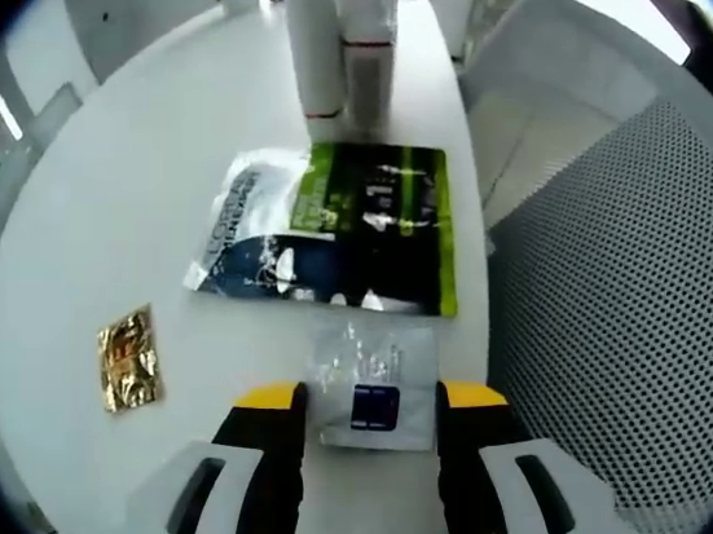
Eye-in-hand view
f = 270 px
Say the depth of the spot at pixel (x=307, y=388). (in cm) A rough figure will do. ~12 cm
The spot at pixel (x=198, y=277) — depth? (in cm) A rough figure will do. ~15 cm
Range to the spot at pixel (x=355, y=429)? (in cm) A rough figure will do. ~11 cm
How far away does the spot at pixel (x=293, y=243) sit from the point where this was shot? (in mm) ~153 mm
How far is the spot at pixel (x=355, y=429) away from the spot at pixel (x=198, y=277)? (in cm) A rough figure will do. ~12 cm
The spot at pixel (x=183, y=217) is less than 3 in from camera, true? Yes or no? No
